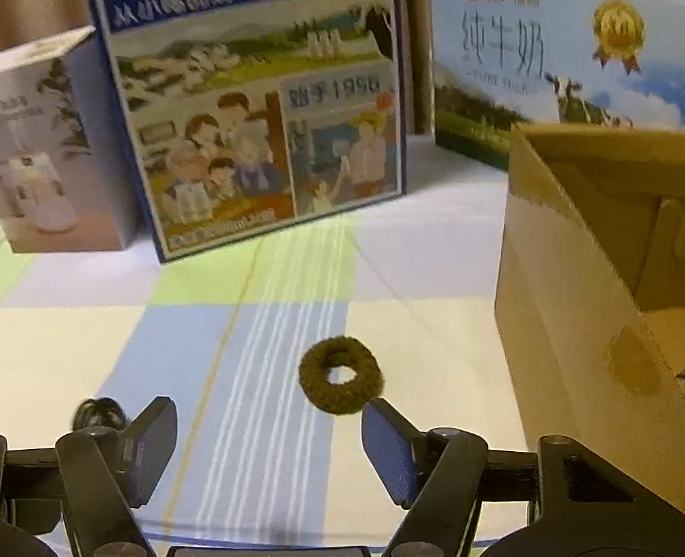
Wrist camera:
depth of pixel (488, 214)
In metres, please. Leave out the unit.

0.415

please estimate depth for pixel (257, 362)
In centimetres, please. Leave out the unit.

29.9

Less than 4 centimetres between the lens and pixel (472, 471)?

no

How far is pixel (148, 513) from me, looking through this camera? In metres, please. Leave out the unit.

0.217

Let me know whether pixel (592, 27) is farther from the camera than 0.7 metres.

no

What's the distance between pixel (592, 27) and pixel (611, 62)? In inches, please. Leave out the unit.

1.2

